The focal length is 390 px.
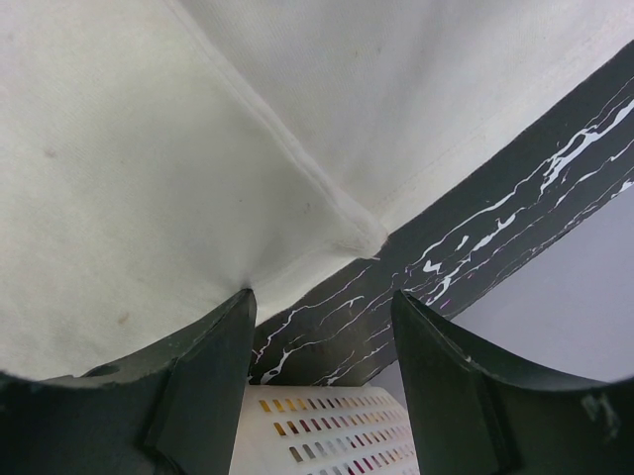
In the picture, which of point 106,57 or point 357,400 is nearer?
point 106,57

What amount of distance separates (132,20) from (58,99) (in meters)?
0.022

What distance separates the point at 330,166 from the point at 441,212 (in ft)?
0.237

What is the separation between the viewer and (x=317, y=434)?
20.2 centimetres

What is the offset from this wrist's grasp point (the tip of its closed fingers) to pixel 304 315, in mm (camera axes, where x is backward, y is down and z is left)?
(-40, 16, 6)

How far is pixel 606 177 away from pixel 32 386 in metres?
0.278

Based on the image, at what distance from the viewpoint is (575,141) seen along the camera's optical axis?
7.07 inches

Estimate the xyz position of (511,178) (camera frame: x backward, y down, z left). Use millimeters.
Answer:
(-180, -30, -89)

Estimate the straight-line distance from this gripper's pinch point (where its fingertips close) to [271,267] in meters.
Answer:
0.019

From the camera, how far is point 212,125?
97mm

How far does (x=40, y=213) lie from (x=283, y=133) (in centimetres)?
6.4

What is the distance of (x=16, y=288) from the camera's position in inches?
4.16

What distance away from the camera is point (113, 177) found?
9.5cm

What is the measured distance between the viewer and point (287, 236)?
0.461 feet

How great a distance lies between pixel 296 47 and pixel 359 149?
0.136ft

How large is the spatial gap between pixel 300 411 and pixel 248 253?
115 mm

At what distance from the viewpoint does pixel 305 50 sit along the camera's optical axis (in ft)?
0.304

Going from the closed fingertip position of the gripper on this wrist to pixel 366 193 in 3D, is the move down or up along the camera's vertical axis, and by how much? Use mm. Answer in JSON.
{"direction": "up", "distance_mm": 37}

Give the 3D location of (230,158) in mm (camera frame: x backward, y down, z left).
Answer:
(-106, -23, 25)

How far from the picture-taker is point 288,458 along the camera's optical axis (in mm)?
172

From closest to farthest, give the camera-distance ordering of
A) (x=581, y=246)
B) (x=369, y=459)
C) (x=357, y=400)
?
(x=369, y=459) → (x=357, y=400) → (x=581, y=246)

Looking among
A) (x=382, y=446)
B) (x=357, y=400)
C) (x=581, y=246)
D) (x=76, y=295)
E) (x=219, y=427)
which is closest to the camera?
(x=219, y=427)

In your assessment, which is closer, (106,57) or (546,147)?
(106,57)

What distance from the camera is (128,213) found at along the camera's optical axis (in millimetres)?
104

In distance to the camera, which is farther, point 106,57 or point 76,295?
point 76,295

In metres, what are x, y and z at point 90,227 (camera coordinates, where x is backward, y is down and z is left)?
(-0.102, -0.004, 0.061)

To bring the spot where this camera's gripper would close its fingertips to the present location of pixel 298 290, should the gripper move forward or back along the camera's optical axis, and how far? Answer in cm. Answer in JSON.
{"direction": "forward", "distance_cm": 2.0}
